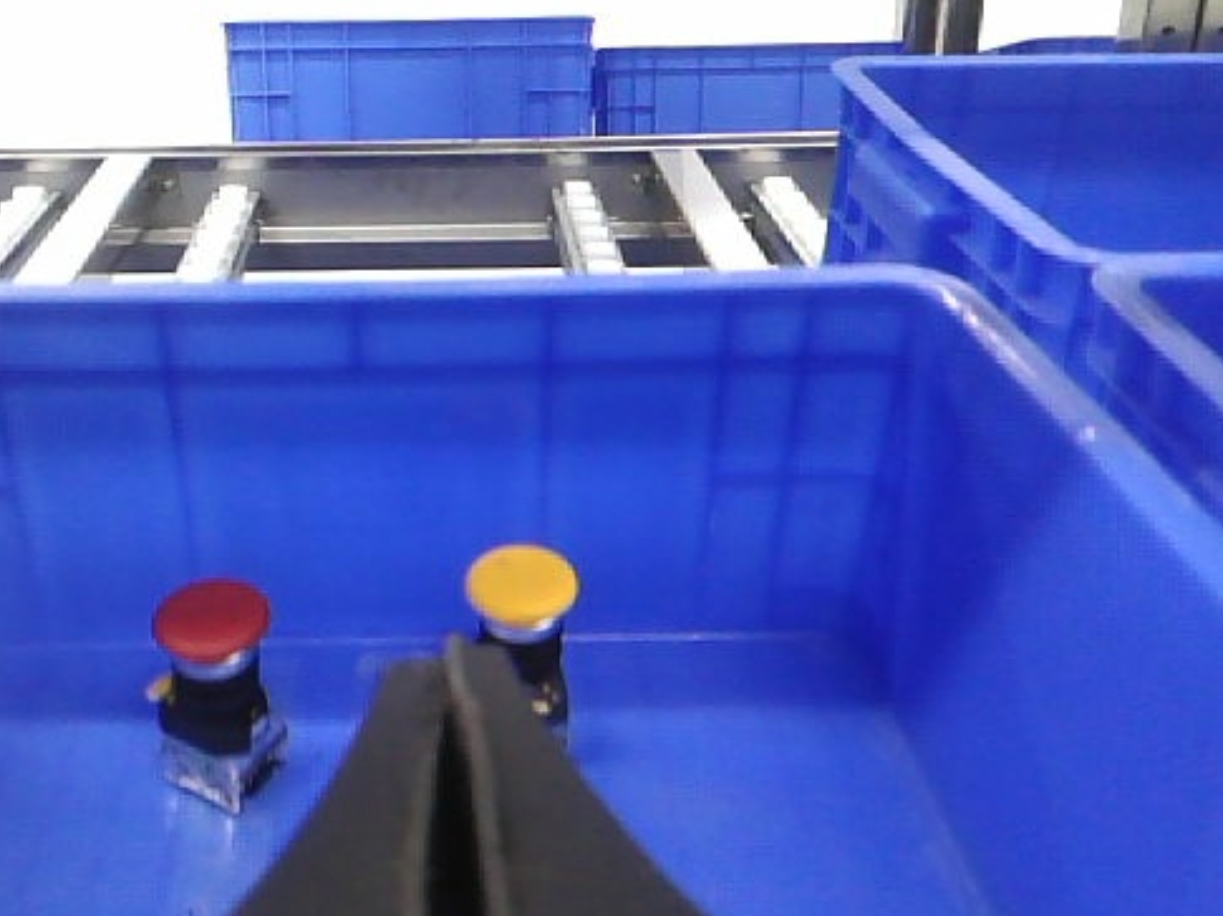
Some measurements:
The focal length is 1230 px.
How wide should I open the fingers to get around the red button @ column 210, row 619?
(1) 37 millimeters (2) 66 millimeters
1
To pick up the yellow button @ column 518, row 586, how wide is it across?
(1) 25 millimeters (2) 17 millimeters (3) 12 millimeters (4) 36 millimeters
4
